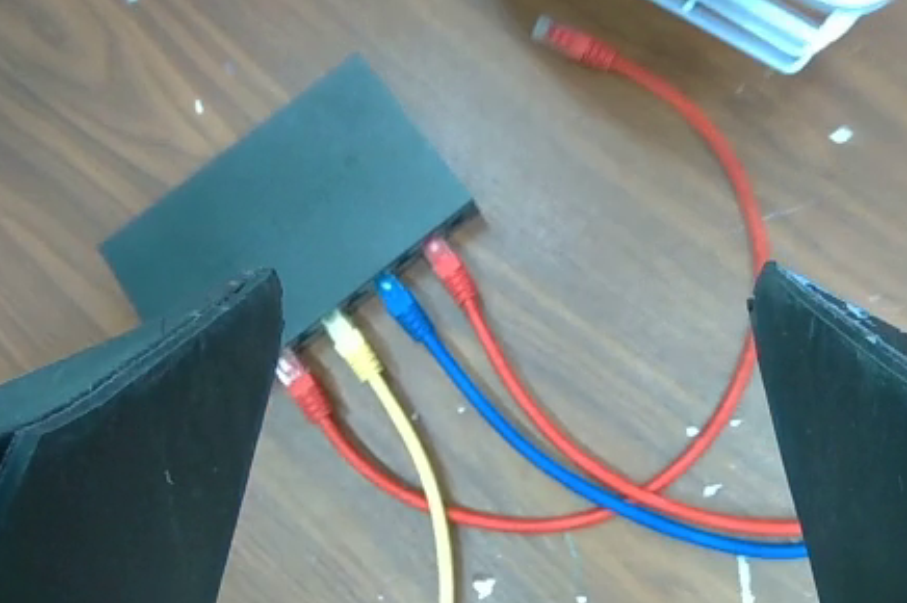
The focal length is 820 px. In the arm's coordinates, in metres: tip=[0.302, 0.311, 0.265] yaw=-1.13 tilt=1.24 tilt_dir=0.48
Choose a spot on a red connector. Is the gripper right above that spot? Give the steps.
Red connector: pixel (298, 381)
Spot straight below the gripper: (568, 414)
Error right in the picture ≈ -0.123 m
Error up in the picture ≈ 0.013 m
Picture right, in the arm's axes = (cos(yaw), sin(yaw)) = (cos(-1.13), sin(-1.13)) = (0.427, -0.904)
Picture up, in the arm's axes = (-sin(yaw), cos(yaw)) = (0.904, 0.427)
Move = error right × picture right + error up × picture up = -0.123 × (0.427, -0.904) + 0.013 × (0.904, 0.427) = (-0.041, 0.117) m
Goal = tip + move = (0.302, 0.311) + (-0.041, 0.117) = (0.261, 0.428) m
Distance to move = √((-0.041)² + 0.117²) = 0.124 m
Lined up (within 0.02 m)? 0.124 ≥ 0.02, so no
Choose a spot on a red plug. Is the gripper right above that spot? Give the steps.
Red plug: pixel (560, 38)
Spot straight below the gripper: (568, 414)
Error right in the picture ≈ -0.001 m
Error up in the picture ≈ 0.188 m
Picture right, in the arm's axes = (cos(yaw), sin(yaw)) = (cos(-1.13), sin(-1.13)) = (0.427, -0.904)
Picture up, in the arm's axes = (-sin(yaw), cos(yaw)) = (0.904, 0.427)
Move = error right × picture right + error up × picture up = -0.001 × (0.427, -0.904) + 0.188 × (0.904, 0.427) = (0.170, 0.081) m
Goal = tip + move = (0.302, 0.311) + (0.170, 0.081) = (0.472, 0.392) m
Distance to move = √(0.170² + 0.081²) = 0.188 m
Lined up (within 0.02 m)? 0.188 ≥ 0.02, so no
